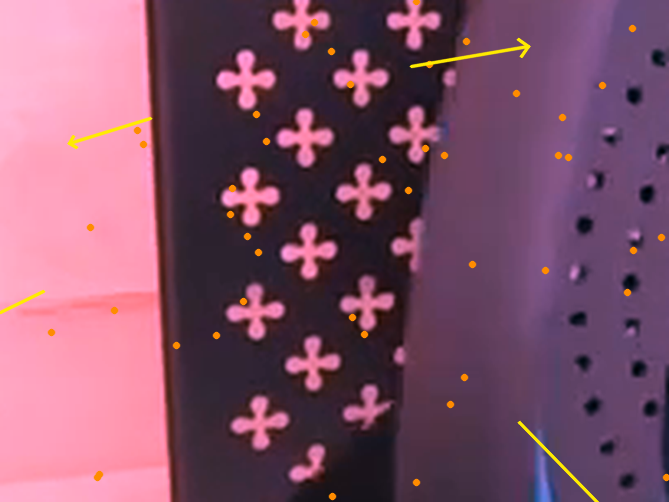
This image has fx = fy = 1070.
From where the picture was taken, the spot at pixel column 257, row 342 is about 6.0 inches away.
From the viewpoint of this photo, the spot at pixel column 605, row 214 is 5.9 inches away.
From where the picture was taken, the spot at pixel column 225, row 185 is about 5.9 inches away.
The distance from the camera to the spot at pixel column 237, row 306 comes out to 5.9 inches.
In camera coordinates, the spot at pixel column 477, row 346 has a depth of 2.6 inches.
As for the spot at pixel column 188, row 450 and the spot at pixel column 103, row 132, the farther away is the spot at pixel column 103, row 132.
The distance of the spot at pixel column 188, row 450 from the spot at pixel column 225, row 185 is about 1.5 inches.
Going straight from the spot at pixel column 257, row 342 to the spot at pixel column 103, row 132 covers 5.6 inches.
